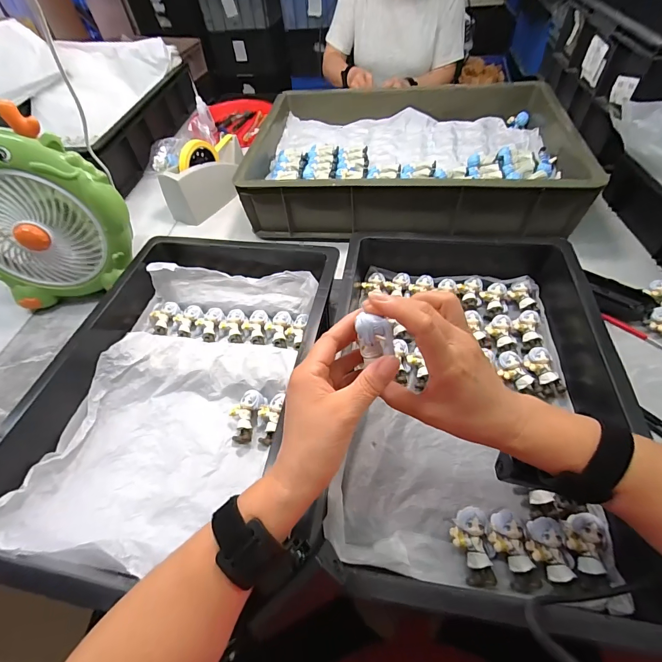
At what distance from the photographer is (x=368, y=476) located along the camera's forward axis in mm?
383

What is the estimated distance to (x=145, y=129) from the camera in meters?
0.81

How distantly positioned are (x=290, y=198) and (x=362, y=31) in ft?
2.39

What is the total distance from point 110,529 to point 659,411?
0.63 metres

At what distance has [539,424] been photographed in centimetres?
26.4

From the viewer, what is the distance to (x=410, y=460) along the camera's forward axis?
396 millimetres

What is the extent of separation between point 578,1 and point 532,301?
24.45 inches

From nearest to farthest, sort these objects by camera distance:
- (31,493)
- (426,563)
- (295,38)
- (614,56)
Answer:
1. (426,563)
2. (31,493)
3. (614,56)
4. (295,38)

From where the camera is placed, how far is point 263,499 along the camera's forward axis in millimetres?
229

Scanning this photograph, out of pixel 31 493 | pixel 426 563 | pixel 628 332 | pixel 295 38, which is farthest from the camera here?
pixel 295 38

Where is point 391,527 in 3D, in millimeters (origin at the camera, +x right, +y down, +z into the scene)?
(63, 202, 358)

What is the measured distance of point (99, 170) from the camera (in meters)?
0.46

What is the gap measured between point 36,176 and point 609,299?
0.80m

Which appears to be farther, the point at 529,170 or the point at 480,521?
the point at 529,170

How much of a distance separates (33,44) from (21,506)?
1.07 meters

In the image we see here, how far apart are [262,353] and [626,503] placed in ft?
1.27

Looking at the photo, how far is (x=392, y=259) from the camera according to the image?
0.55 metres

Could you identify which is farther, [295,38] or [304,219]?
[295,38]

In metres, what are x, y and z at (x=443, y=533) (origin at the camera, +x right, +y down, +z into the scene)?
(0.114, 0.206, 0.354)

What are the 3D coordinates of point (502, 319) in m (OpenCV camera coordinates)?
(0.236, -0.016, 0.480)

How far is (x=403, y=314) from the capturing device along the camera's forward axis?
23.7cm

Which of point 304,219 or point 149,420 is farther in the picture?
point 304,219

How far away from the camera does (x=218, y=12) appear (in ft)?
5.49
